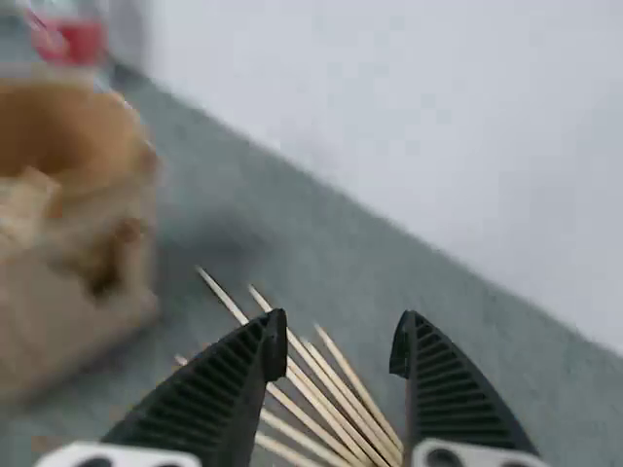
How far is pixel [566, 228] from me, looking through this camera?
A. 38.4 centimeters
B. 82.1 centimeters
A. 38.4 centimeters
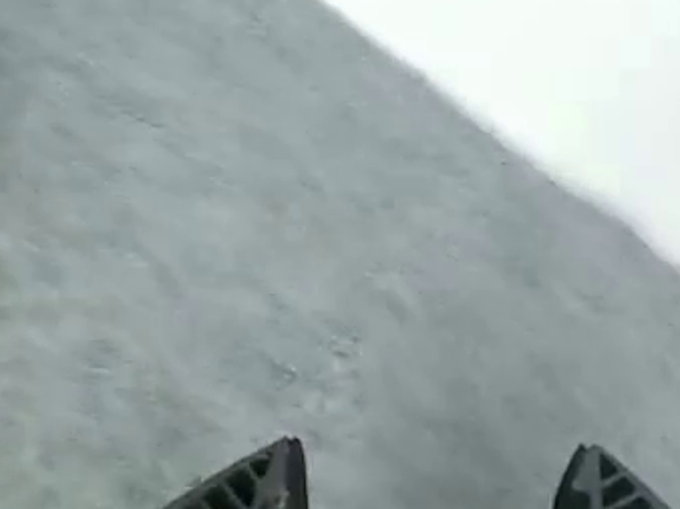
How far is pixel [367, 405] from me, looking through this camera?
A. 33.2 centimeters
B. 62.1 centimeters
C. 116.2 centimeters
A. 33.2 centimeters
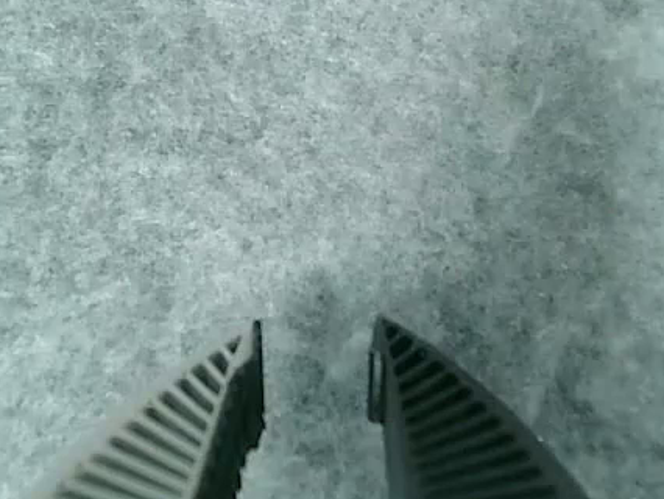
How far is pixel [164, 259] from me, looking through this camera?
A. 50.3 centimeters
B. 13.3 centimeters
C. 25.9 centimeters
B. 13.3 centimeters
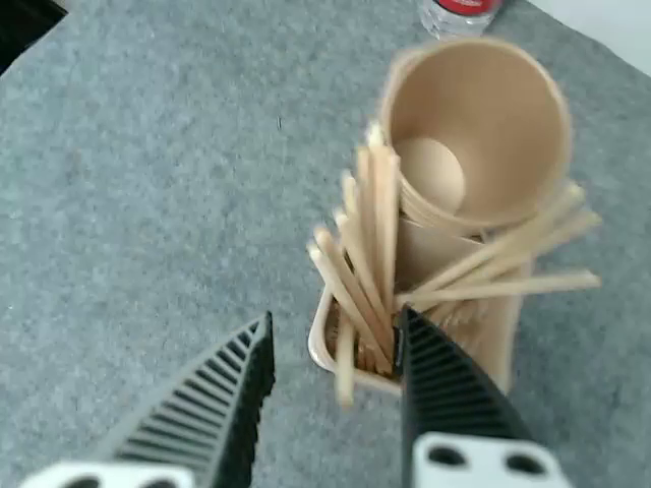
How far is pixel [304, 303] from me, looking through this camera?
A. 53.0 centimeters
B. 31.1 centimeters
B. 31.1 centimeters
